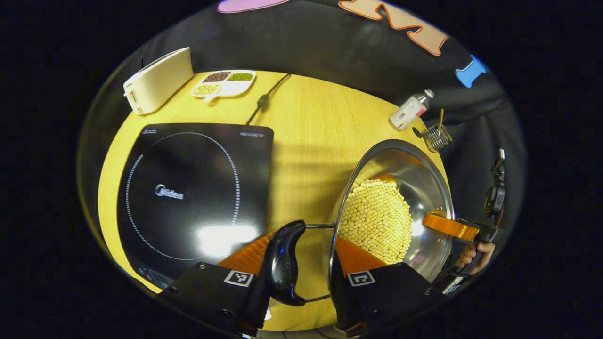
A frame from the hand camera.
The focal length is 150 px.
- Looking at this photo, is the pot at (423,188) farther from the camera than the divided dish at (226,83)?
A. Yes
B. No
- B
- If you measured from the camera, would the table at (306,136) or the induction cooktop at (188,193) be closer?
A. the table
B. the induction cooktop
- B
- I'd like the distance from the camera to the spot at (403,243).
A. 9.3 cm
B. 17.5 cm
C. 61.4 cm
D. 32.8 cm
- B
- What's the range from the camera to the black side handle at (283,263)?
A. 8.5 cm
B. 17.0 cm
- A
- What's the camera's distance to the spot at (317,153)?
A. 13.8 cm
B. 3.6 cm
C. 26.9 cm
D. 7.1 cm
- C
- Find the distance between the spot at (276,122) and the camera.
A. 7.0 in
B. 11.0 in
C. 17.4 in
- B
